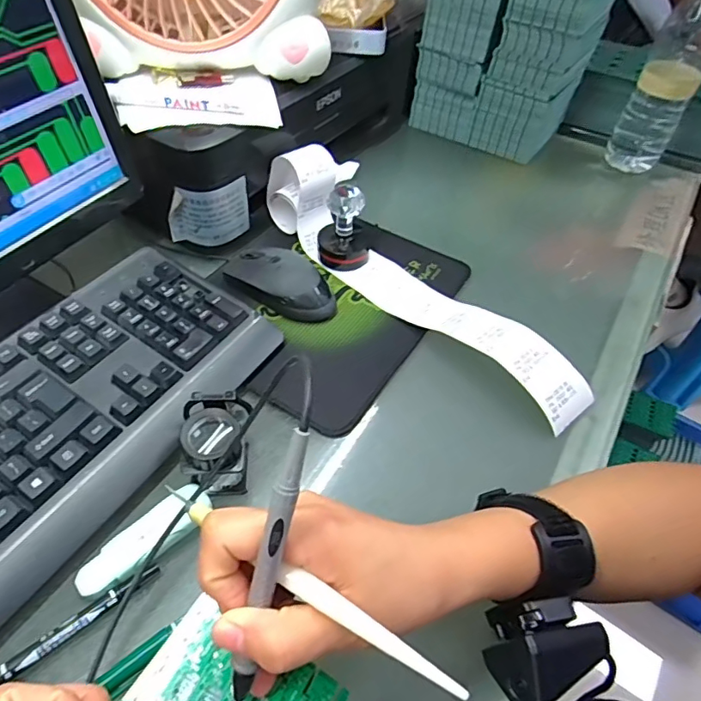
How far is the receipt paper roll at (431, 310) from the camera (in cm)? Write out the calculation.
Edge pixels: (274, 157), (568, 427)
Real size ≈ 36.3 cm
Size in the image = √((568 − 274)² + (427 − 157)²) = 399 px
Focal length ≈ 510 px
Distance from the camera = focal length × real size / size in the image = 510 × 36.3 / 399 = 46.4 cm
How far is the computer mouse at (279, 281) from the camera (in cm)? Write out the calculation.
Edge pixels: (238, 254), (335, 315)
Real size ≈ 10.6 cm
Size in the image = √((335 − 238)² + (315 − 254)²) = 115 px
Distance from the camera = focal length × real size / size in the image = 510 × 10.6 / 115 = 47.0 cm
